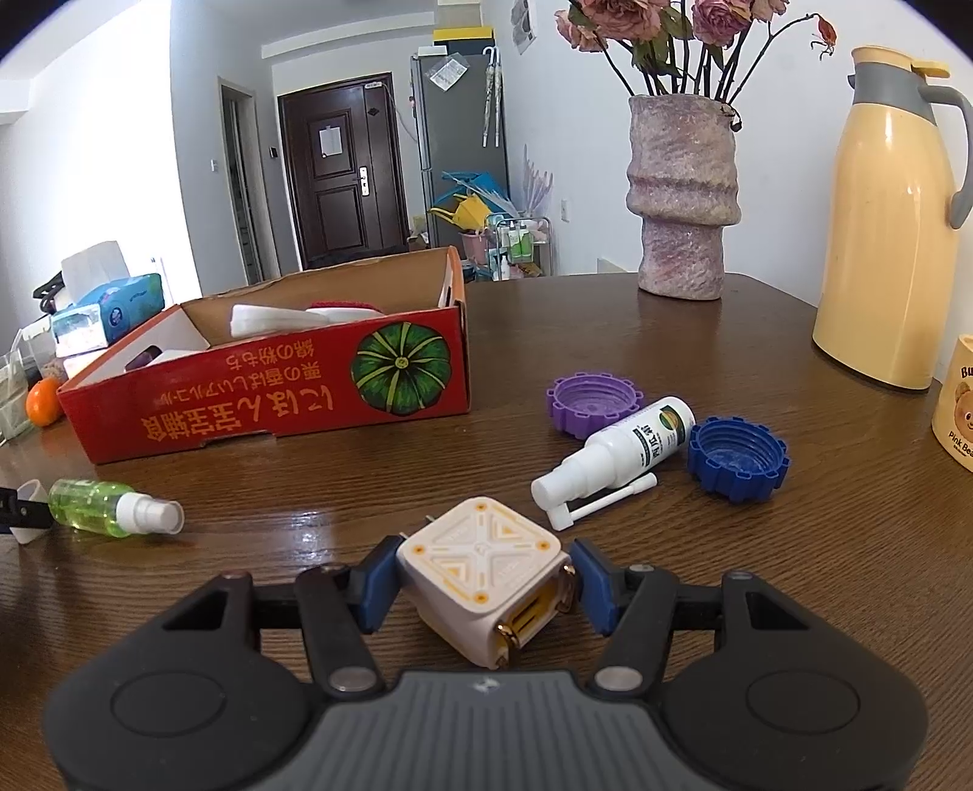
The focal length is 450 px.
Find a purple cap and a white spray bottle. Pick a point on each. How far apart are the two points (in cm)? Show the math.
Purple cap: at (593, 402), depth ≈ 25.0 cm
White spray bottle: at (621, 451), depth ≈ 19.7 cm
Offset in the image plane ≈ 2.6 cm
Depth offset = 25.0 - 19.7 = 5.3 cm
Total distance = sqrt(offset in the image plane^2 + depth offset^2) = sqrt(2.6^2 + 5.3^2) = 5.9 cm
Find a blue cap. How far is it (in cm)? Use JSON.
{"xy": [736, 454], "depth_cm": 21.2}
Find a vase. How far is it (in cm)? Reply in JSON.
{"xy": [685, 195], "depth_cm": 39.4}
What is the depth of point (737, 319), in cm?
41.2
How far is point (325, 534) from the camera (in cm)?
20.0
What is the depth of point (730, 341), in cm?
36.1
